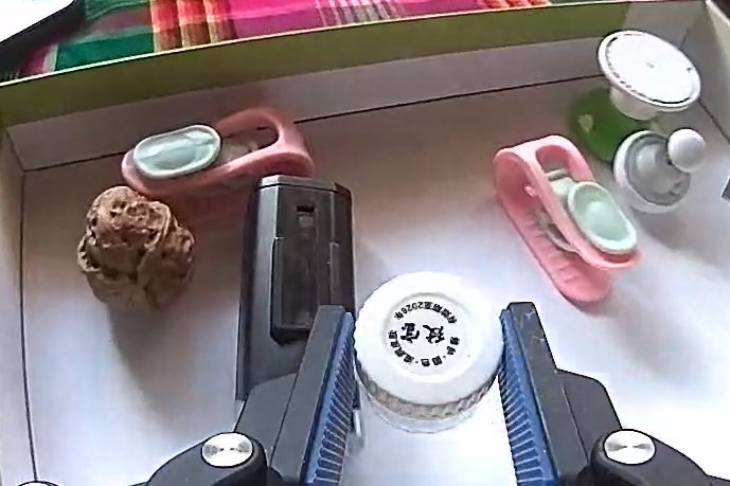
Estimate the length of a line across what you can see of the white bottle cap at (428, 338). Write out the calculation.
Real span ~ 2.9 cm
Endpoints: (428, 272), (428, 430)
Apparent span = 430 - 272 = 158 px
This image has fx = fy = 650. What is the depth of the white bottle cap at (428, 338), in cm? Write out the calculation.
Depth = focal length * real span / apparent span = 650 * 2.9 / 158 = 11.9 cm
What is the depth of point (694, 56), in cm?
23.5
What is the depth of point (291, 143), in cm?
16.9
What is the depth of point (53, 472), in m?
0.120
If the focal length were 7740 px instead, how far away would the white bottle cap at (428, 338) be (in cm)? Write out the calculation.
Depth = focal length * real span / apparent span = 7740 * 2.9 / 158 = 142.1 cm
